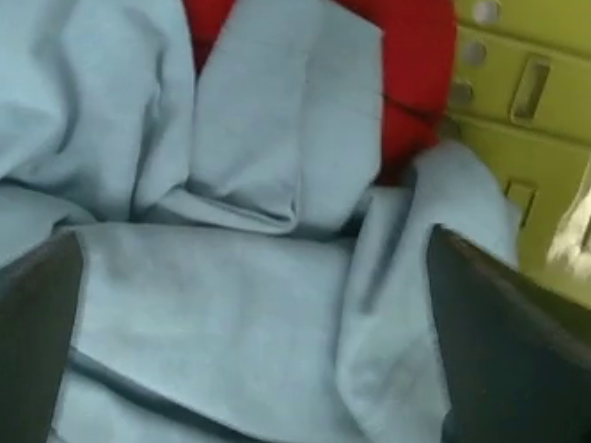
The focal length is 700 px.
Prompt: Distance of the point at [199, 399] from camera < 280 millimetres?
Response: yep

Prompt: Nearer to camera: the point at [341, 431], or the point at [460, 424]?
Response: the point at [460, 424]

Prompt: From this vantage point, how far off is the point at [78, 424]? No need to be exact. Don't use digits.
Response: two hundred twenty millimetres

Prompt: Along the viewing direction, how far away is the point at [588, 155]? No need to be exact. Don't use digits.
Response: two hundred seventy-five millimetres

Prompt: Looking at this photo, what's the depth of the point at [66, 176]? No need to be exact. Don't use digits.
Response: one hundred ninety-nine millimetres

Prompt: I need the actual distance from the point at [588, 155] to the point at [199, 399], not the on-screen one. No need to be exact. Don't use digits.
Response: one hundred seventy-four millimetres

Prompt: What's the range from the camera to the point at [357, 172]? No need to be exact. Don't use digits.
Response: two hundred seventeen millimetres

